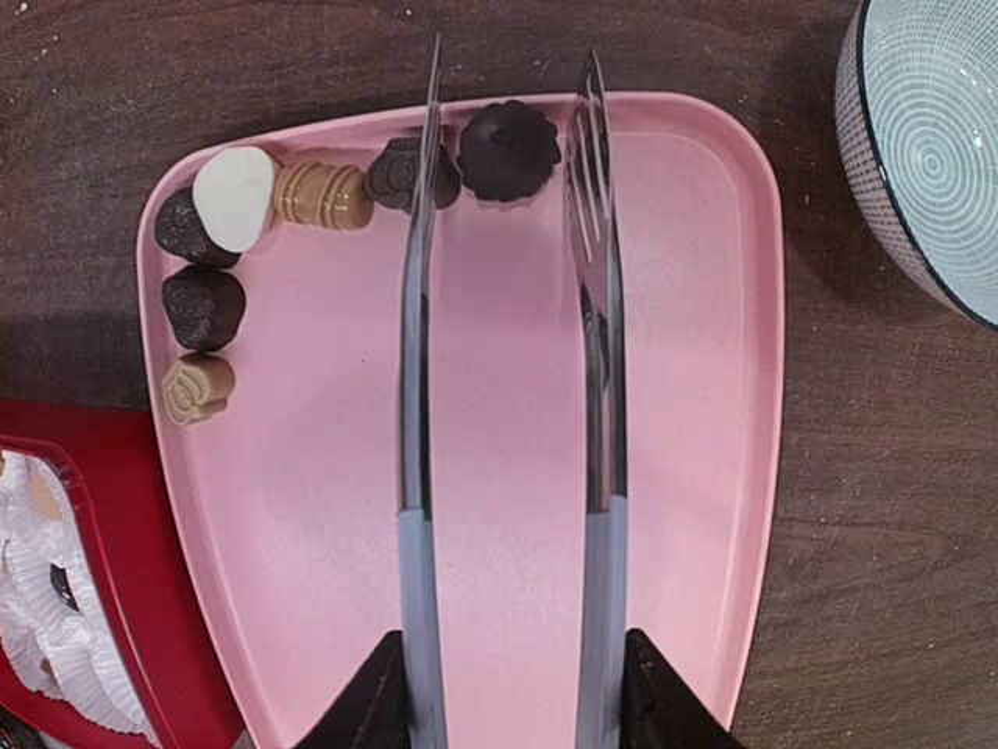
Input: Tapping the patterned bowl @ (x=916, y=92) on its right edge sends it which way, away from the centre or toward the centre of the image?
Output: toward the centre
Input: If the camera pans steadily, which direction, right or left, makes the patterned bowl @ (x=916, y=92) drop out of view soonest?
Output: left
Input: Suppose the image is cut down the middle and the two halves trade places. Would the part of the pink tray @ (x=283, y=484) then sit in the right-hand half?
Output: yes
